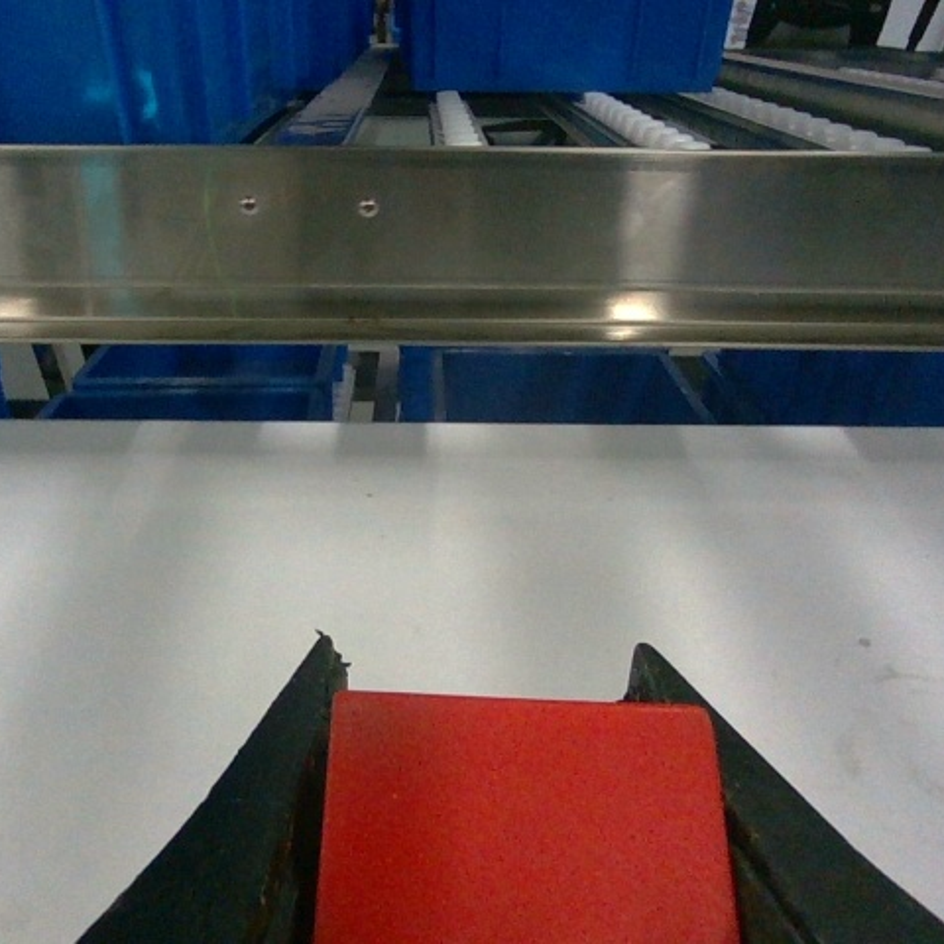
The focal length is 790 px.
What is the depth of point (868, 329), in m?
0.42
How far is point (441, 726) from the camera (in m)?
0.07
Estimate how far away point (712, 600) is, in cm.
39.8
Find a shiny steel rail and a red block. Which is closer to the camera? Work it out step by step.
Shiny steel rail: pixel (223, 276), depth ≈ 39.7 cm
Red block: pixel (494, 821), depth ≈ 6.6 cm
Depths: 6.6 < 39.7
Closer to the camera: red block
